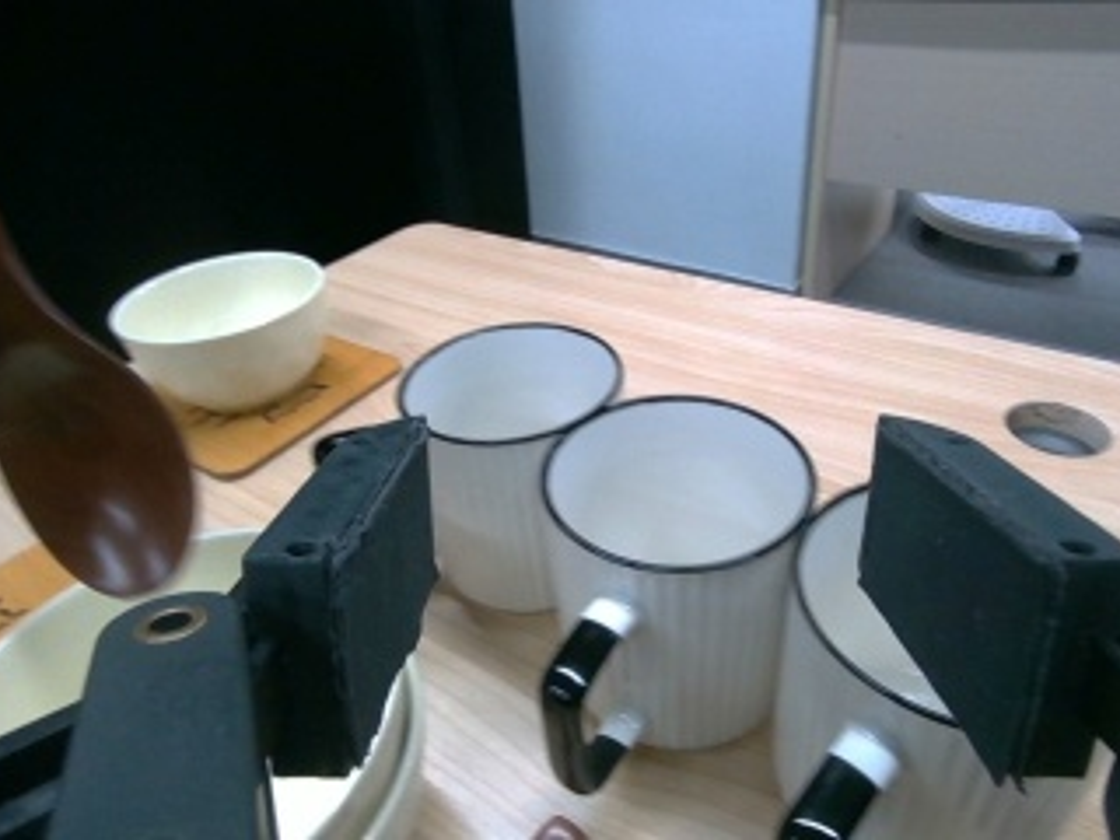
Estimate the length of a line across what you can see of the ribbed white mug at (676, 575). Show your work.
Real span ≈ 12.1 cm
Opposite edges: (674, 748), (680, 398)
Apparent span = √((680 - 674)² + (748 - 398)²) = 350 px
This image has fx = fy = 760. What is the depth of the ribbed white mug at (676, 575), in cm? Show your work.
Distance from the camera = focal length · real span / apparent span = 760 · 12.1 / 350 = 26.3 cm
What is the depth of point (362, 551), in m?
0.073
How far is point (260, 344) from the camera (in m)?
0.422
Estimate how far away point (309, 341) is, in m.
0.454
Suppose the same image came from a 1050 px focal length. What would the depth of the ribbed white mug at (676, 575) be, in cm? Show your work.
Distance from the camera = focal length · real span / apparent span = 1050 · 12.1 / 350 = 36.3 cm
